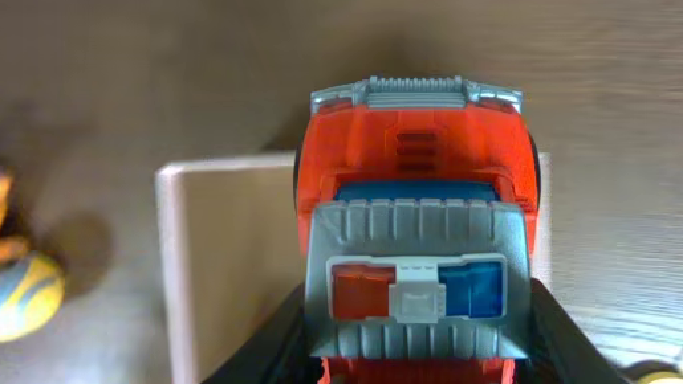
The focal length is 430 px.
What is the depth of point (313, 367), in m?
0.072
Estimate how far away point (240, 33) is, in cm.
31.5
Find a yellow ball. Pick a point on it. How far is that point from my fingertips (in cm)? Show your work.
Where the fingertips would meet: pixel (399, 306), depth ≈ 9.5 cm
Yellow ball: pixel (23, 284), depth ≈ 30.3 cm
Ahead = object depth - fingertip depth = 30.3 - 9.5 = 20.8 cm
Right of the fingertips ≈ -26.8 cm
Down from the fingertips ≈ 6.2 cm
Straight-line distance = sqrt(ahead^2 + right^2 + down^2) = sqrt(20.8^2 + (-26.8)^2 + 6.2^2) = 34.5 cm
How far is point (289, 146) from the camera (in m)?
0.314
